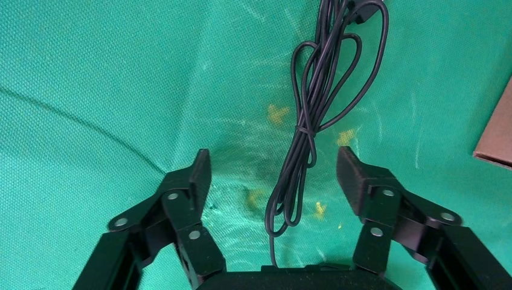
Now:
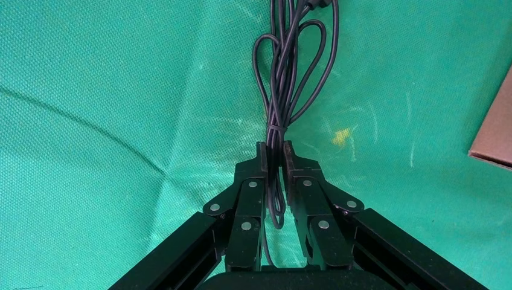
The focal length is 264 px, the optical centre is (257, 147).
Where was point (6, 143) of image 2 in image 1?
[8, 144]
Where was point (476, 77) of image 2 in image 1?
[481, 77]
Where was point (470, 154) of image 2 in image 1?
[475, 155]
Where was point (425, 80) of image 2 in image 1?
[430, 80]
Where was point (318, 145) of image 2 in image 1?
[322, 146]
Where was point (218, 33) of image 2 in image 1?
[221, 33]
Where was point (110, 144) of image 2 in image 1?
[112, 146]
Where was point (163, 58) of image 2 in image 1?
[166, 58]
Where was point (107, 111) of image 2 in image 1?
[110, 112]
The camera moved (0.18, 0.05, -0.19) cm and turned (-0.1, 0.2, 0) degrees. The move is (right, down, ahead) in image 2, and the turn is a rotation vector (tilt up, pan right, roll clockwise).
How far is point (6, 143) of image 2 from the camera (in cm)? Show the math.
Match in image 1: (8, 144)
Lens distortion: small
Without the rotation = (8, 144) rotated by (0.1, -0.2, 0) degrees = (6, 144)
Shift in y = 144 − 143 = 1 px, too small to triangulate
Depth by eye ≈ 13.9 cm
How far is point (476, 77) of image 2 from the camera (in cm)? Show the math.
Match in image 1: (481, 77)
Lens distortion: small
Without the rotation = (481, 77) rotated by (0.1, -0.2, 0) degrees = (480, 77)
Shift in x = 480 − 476 = 4 px, too small to triangulate
Depth by eye ≈ 21.0 cm
